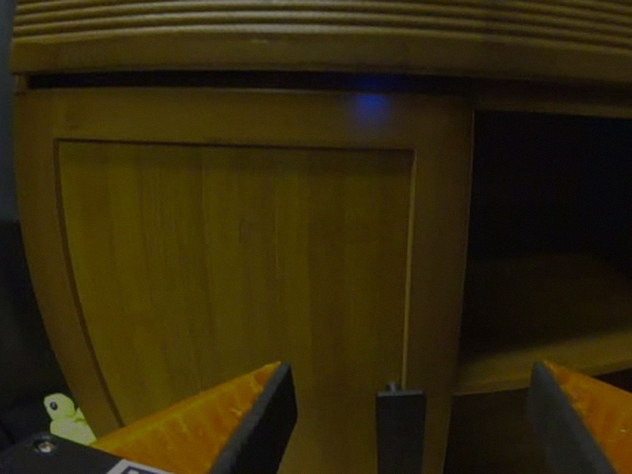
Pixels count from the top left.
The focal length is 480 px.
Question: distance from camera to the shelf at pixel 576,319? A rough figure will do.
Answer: In this image, the depth of the shelf at pixel 576,319 is roughly 0.35 m.

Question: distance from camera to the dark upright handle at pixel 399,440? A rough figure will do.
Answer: Measured from the camera, the dark upright handle at pixel 399,440 is 0.29 m away.

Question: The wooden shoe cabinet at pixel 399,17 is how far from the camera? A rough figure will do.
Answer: Looking through the camera, the wooden shoe cabinet at pixel 399,17 is about 0.20 m away.

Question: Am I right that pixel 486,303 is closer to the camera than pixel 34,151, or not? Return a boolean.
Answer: false

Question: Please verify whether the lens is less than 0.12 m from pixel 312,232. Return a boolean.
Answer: false

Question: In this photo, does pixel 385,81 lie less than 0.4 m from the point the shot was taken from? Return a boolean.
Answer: true

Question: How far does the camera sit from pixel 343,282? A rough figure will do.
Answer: In this image, the depth of pixel 343,282 is roughly 0.26 m.

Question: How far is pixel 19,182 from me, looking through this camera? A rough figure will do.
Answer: In camera coordinates, pixel 19,182 has a depth of 0.25 m.

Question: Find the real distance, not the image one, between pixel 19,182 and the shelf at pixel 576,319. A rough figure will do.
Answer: The shelf at pixel 576,319 lies at a distance from pixel 19,182 of about 0.43 m.

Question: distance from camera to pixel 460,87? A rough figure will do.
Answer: In this image, the depth of pixel 460,87 is roughly 0.22 m.

